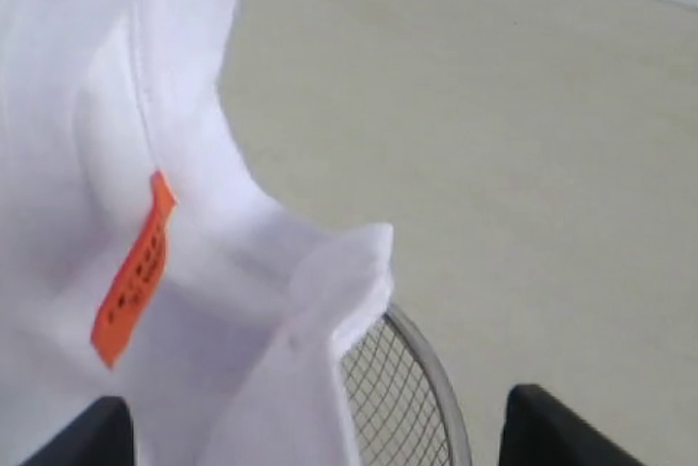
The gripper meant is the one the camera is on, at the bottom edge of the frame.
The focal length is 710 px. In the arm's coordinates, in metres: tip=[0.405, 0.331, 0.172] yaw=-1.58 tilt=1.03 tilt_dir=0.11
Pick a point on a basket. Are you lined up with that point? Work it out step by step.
Basket: at (404, 407)
Going straight down, the gripper lands: below the picture
Error right in the picture: about 0.007 m
Error up in the picture: about 0.091 m
Picture right, in the arm's axes = (cos(yaw), sin(yaw)) = (cos(-1.58), sin(-1.58)) = (-0.009, -1.000)
Picture up, in the arm's axes = (-sin(yaw), cos(yaw)) = (1.000, -0.009)
Move = error right * picture right + error up * picture up = 0.007 * (-0.009, -1.000) + 0.091 * (1.000, -0.009) = (0.091, -0.008) m
New position = tip + move = (0.405, 0.331) + (0.091, -0.008) = (0.496, 0.323) m
Length of the move = sqrt(0.091^2 + (-0.008)^2) = 0.091 m
Lined up (within 0.02 m)? 0.091 >= 0.02, so no
